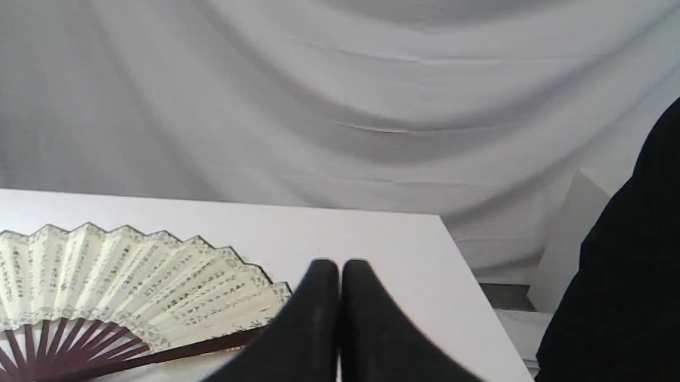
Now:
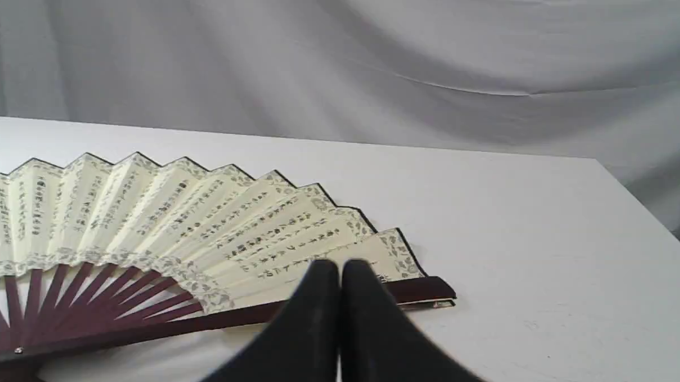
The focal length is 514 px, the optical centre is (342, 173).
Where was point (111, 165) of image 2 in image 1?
[67, 233]
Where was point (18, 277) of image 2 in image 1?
[14, 330]
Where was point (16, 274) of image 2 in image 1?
[12, 328]
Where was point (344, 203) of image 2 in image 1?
[250, 261]
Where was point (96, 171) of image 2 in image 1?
[57, 240]
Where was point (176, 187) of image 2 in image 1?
[121, 252]
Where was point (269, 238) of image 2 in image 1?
[193, 293]
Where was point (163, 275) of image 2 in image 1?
[120, 326]
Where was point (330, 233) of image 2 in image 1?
[238, 286]
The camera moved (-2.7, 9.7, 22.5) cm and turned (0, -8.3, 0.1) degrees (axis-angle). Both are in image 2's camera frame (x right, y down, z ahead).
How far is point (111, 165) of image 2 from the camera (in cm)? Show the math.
Match in image 1: (67, 233)
Lens distortion: small
Corrected for the turn = (67, 233) rotated by (0, 8.3, -0.1) degrees = (157, 230)
Parallax in y = 230 - 165 = 65 px
Pixels from centre = 230 - 173 = 57 px
Depth = (focal length * move down - pixels from centre * move ahead) / parallax = (514 * 9.7 - 57 * 22.5) / 65 = (4985.8 - 1282.5) / 65 = 3703.3 / 65 = 57.0 cm
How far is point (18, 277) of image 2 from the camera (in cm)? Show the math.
Match in image 1: (14, 330)
Lens distortion: small
Corrected for the turn = (14, 330) rotated by (0, 8.3, -0.1) degrees = (111, 319)
Parallax in x = 111 - 18 = 93 px
Pixels from centre = 111 - 342 = -231 px
Depth = (focal length * move right - pixels from centre * move ahead) / parallax = (514 * (-2.7) - (-231) * 22.5) / 93 = (-1387.8 - (-5197.5)) / 93 = 3809.7 / 93 = 41.0 cm
